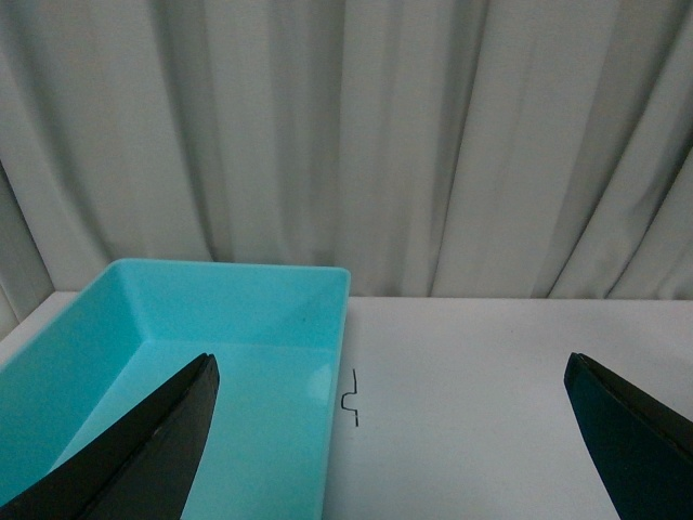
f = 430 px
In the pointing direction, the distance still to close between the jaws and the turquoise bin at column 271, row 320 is 29.5 centimeters.
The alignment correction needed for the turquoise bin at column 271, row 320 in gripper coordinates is 8.8 centimeters left and 21.2 centimeters down.
